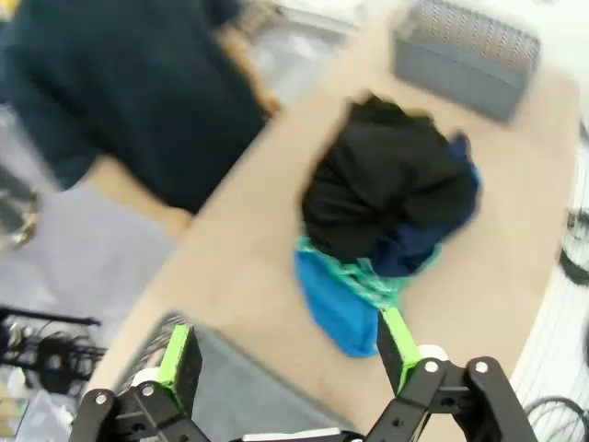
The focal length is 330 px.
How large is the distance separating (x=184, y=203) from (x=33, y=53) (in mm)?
436

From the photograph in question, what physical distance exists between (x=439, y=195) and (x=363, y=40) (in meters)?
0.52

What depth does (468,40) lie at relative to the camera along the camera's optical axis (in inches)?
24.66

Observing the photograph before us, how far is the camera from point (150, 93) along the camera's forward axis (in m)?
0.48

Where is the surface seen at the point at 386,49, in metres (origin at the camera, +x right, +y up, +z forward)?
(0.214, 0.404, 0.672)

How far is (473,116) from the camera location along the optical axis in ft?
1.86

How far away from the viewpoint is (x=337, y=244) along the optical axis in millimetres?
383

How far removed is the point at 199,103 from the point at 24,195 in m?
2.08

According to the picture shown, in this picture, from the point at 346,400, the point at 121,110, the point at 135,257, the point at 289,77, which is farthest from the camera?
the point at 289,77

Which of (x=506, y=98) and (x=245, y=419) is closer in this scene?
(x=245, y=419)

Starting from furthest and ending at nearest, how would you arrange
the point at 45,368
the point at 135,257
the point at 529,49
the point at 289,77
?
1. the point at 289,77
2. the point at 135,257
3. the point at 45,368
4. the point at 529,49

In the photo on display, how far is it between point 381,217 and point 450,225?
10.5 centimetres

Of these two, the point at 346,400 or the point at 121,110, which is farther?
the point at 121,110

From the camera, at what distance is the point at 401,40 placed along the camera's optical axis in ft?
1.76

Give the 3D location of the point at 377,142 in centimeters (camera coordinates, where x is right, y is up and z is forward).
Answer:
(10.4, 10.2, 39.5)

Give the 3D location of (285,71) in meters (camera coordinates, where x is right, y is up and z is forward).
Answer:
(-0.049, 0.938, 1.887)

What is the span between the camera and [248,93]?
26.82 inches

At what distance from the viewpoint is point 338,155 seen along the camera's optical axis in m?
0.40

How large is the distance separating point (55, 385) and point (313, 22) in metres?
2.86

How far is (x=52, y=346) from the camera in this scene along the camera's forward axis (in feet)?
4.56

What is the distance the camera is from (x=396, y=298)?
1.403ft

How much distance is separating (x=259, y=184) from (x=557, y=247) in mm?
542

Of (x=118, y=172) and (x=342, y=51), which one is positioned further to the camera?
(x=342, y=51)
